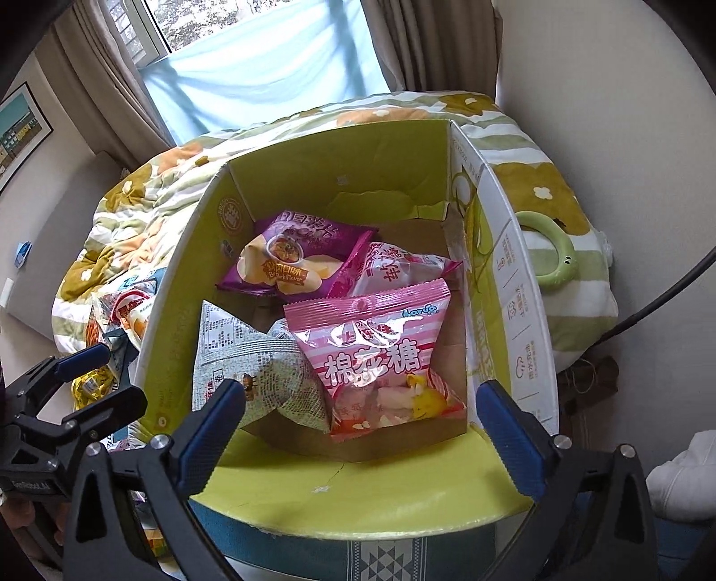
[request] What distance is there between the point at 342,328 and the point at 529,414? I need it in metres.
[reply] About 0.133 metres.
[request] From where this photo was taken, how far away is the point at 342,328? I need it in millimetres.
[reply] About 186 millimetres.
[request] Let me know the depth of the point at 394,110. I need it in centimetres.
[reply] About 70.9 centimetres.
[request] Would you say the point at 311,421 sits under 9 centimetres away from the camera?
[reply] No.
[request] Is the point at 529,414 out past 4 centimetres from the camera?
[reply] Yes.
